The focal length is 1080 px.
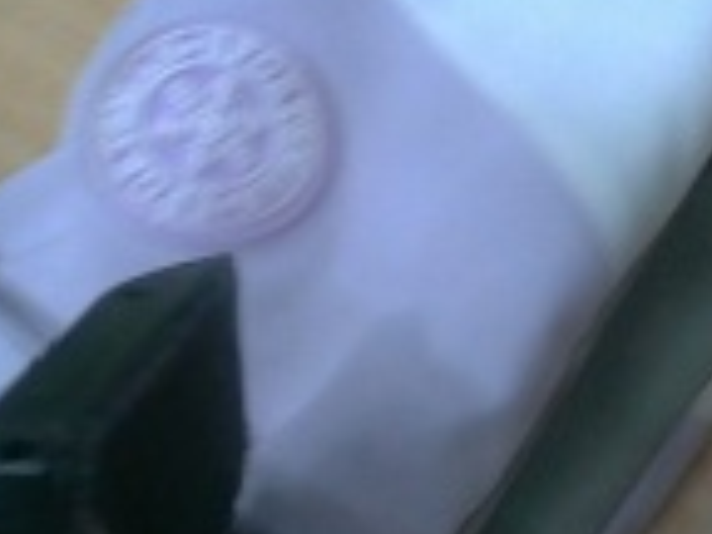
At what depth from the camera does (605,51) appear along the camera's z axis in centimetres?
13.2

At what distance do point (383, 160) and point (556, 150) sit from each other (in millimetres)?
22

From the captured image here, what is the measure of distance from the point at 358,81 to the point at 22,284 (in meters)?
0.05

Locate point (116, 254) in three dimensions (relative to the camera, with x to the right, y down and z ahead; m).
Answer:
(-0.029, -0.001, 0.138)

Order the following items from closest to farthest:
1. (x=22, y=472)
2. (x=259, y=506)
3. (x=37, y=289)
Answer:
(x=22, y=472)
(x=259, y=506)
(x=37, y=289)

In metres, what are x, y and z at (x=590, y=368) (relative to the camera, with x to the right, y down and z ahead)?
(0.034, 0.015, 0.154)

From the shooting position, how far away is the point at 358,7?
5.62 inches

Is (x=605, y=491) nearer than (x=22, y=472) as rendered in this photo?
No

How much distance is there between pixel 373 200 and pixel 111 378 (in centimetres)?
6.3

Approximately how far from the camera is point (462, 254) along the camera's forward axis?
0.413 feet

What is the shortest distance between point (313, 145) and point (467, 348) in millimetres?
34

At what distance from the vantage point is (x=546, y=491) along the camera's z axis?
0.476 feet

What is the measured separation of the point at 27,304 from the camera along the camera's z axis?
0.458ft

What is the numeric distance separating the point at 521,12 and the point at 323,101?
28 mm

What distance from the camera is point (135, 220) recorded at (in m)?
0.14

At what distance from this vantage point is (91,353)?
8.0 cm

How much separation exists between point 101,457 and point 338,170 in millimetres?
73

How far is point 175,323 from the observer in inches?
3.30

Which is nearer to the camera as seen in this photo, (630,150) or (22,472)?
(22,472)

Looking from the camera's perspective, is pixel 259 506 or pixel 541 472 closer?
pixel 259 506

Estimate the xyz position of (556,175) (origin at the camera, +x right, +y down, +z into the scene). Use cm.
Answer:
(2.4, -1.1, 12.7)

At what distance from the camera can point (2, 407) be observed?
2.91 inches

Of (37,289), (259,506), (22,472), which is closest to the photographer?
(22,472)
